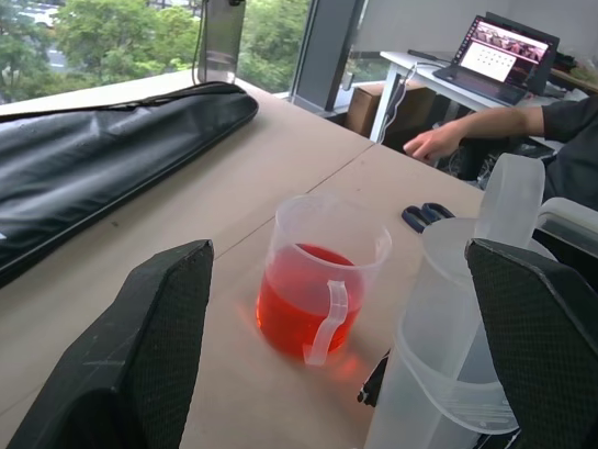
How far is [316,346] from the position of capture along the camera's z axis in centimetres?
32.2

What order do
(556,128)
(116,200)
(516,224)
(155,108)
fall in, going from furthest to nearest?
(556,128) > (155,108) > (116,200) > (516,224)

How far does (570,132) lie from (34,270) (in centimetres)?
107.3

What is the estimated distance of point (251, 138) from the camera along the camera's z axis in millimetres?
630

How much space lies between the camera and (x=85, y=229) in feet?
1.290

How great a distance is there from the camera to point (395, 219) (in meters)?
0.554

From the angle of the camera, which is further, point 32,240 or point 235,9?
point 235,9

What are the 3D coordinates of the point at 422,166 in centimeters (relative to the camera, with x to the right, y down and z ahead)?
(20.6, -9.4, 71.3)

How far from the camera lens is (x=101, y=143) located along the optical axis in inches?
18.23

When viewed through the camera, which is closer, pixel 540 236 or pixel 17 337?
pixel 540 236

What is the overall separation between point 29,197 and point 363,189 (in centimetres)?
39.3

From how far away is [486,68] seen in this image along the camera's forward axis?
1.497 metres

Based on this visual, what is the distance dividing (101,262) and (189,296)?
320 mm

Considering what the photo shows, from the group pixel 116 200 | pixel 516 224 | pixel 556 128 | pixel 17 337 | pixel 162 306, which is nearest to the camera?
pixel 162 306

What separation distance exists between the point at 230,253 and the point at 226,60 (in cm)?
42.0

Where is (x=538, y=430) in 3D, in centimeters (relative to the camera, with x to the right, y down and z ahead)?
(4.1, 3.5, 7.1)

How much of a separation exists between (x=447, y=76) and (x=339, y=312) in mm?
1217

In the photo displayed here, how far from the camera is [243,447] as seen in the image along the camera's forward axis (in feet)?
0.889

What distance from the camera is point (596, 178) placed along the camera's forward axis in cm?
89.1

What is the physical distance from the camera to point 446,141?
93.5cm

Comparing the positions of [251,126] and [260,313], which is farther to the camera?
[251,126]

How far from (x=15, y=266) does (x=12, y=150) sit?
0.135 meters

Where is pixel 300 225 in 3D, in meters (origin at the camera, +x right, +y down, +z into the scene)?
(0.002, 0.002, 0.356)
